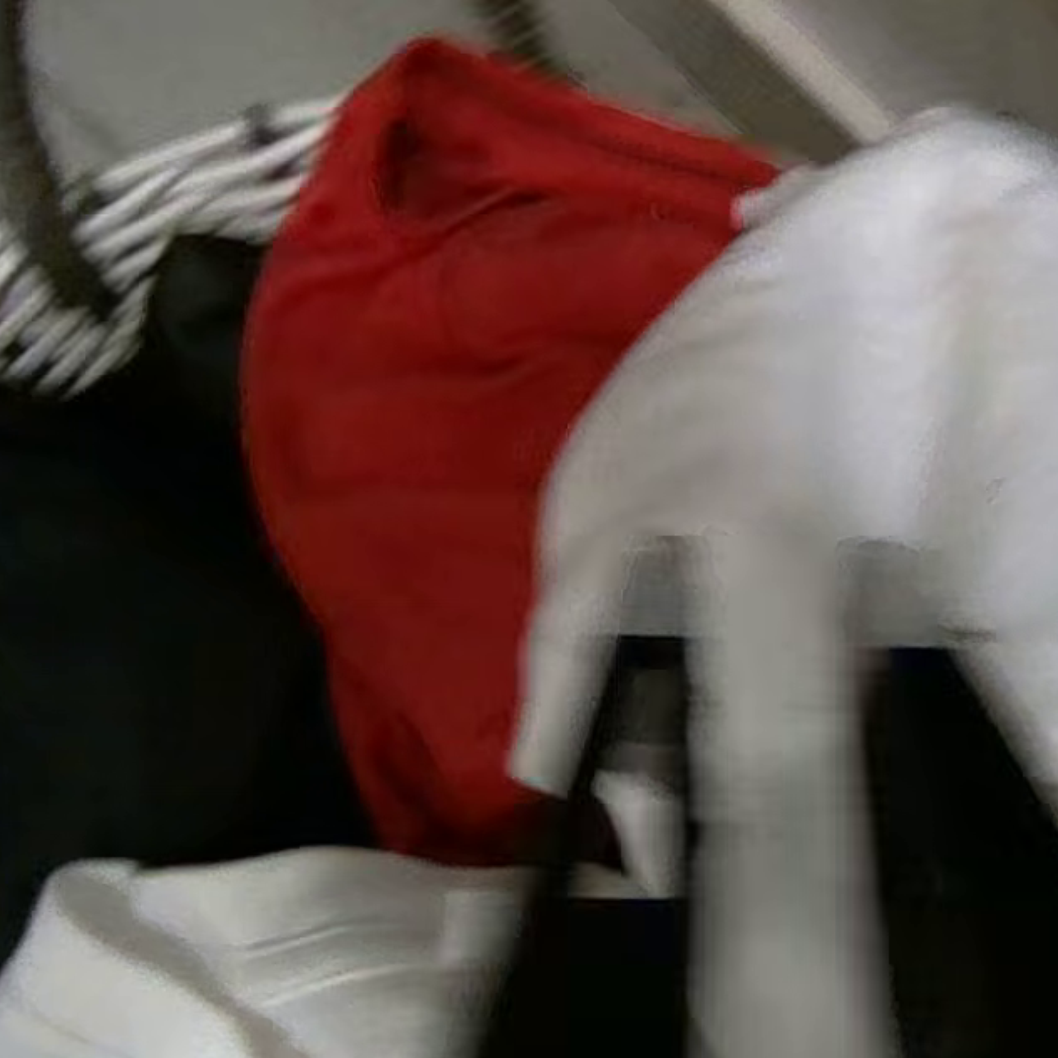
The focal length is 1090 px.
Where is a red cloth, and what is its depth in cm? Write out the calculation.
Position in the image: (514, 215)
Endpoints: (335, 707), (568, 88)
Span in the image = sqrt((568 - 335)^2 + (707 - 88)^2) = 661 px
Real span: about 14.7 cm
Distance from the camera = focal length * real span / span in the image = 1090 * 14.7 / 661 = 24.2 cm
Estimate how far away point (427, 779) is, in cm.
23.3
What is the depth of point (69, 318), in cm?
26.3
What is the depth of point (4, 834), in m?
0.23
